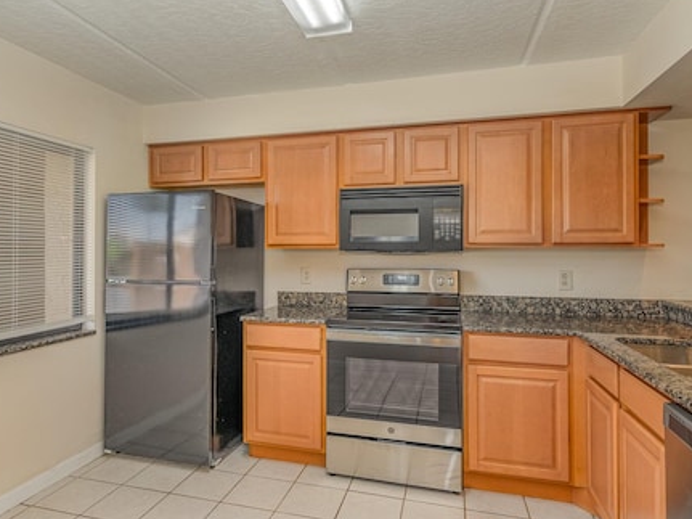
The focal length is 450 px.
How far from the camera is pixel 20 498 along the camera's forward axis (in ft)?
7.53

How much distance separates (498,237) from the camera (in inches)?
111

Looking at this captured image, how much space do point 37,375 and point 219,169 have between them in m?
1.70

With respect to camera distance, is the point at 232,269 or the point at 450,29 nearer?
the point at 450,29

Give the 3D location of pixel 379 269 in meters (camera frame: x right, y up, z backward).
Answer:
(0.22, -0.06, -3.14)

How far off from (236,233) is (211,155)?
69cm

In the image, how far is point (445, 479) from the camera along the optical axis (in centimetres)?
255

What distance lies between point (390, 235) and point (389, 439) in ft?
3.96

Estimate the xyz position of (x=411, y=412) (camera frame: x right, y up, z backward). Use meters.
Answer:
(0.36, -0.85, -2.60)

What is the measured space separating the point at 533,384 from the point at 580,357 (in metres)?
0.27

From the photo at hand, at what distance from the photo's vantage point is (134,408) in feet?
9.24

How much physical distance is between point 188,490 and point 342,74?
2571mm

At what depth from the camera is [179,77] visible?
2.73 meters

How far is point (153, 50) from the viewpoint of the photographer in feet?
7.69

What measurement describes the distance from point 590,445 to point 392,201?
165cm

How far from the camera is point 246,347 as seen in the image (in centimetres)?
289

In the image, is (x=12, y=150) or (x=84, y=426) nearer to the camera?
(x=12, y=150)

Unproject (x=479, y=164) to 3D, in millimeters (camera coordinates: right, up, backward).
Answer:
(799, 581, -2820)

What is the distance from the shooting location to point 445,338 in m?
2.53

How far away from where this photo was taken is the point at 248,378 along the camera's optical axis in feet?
9.46
